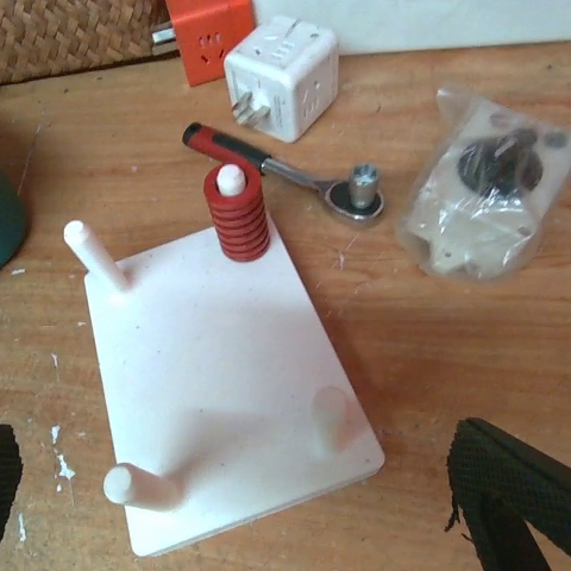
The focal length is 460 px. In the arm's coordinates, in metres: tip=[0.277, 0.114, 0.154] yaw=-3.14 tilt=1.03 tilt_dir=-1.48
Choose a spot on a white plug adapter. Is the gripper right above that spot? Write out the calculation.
White plug adapter: at (278, 74)
Spot straight below the gripper: (278, 508)
Error right in the picture ≈ 0.015 m
Error up in the picture ≈ 0.237 m
Picture right, in the arm's axes = (cos(yaw), sin(yaw)) = (cos(-3.14), sin(-3.14)) = (-1.000, -0.002)
Picture up, in the arm's axes = (-sin(yaw), cos(yaw)) = (0.002, -1.000)
Move = error right * picture right + error up * picture up = 0.015 * (-1.000, -0.002) + 0.237 * (0.002, -1.000) = (-0.015, -0.237) m
Target = tip + move = (0.277, 0.114) + (-0.015, -0.237) = (0.262, -0.123) m
Distance to move = sqrt((-0.015)^2 + (-0.237)^2) = 0.237 m
Lined up (within 0.02 m)? 0.237 >= 0.02, so no
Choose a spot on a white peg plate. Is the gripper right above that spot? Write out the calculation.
White peg plate: at (221, 381)
Spot straight below the gripper: (278, 508)
Error right in the picture ≈ -0.026 m
Error up in the picture ≈ 0.060 m
Picture right, in the arm's axes = (cos(yaw), sin(yaw)) = (cos(-3.14), sin(-3.14)) = (-1.000, -0.002)
Picture up, in the arm's axes = (-sin(yaw), cos(yaw)) = (0.002, -1.000)
Move = error right * picture right + error up * picture up = -0.026 * (-1.000, -0.002) + 0.060 * (0.002, -1.000) = (0.026, -0.060) m
Target = tip + move = (0.277, 0.114) + (0.026, -0.060) = (0.303, 0.054) m
Distance to move = sqrt(0.026^2 + (-0.060)^2) = 0.065 m
Lined up (within 0.02 m)? 0.065 >= 0.02, so no
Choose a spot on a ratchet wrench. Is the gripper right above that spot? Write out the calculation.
Ratchet wrench: at (281, 167)
Spot straight below the gripper: (278, 508)
Error right in the picture ≈ 0.012 m
Error up in the picture ≈ 0.204 m
Picture right, in the arm's axes = (cos(yaw), sin(yaw)) = (cos(-3.14), sin(-3.14)) = (-1.000, -0.002)
Picture up, in the arm's axes = (-sin(yaw), cos(yaw)) = (0.002, -1.000)
Move = error right * picture right + error up * picture up = 0.012 * (-1.000, -0.002) + 0.204 * (0.002, -1.000) = (-0.012, -0.204) m
Target = tip + move = (0.277, 0.114) + (-0.012, -0.204) = (0.265, -0.090) m
Distance to move = sqrt((-0.012)^2 + (-0.204)^2) = 0.204 m
Lined up (within 0.02 m)? 0.204 >= 0.02, so no
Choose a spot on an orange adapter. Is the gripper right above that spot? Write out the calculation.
Orange adapter: at (209, 24)
Spot straight below the gripper: (278, 508)
Error right in the picture ≈ -0.031 m
Error up in the picture ≈ 0.316 m
Picture right, in the arm's axes = (cos(yaw), sin(yaw)) = (cos(-3.14), sin(-3.14)) = (-1.000, -0.002)
Picture up, in the arm's axes = (-sin(yaw), cos(yaw)) = (0.002, -1.000)
Move = error right * picture right + error up * picture up = -0.031 * (-1.000, -0.002) + 0.316 * (0.002, -1.000) = (0.032, -0.316) m
Target = tip + move = (0.277, 0.114) + (0.032, -0.316) = (0.309, -0.202) m
Distance to move = sqrt(0.032^2 + (-0.316)^2) = 0.318 m
Lined up (within 0.02 m)? 0.318 >= 0.02, so no
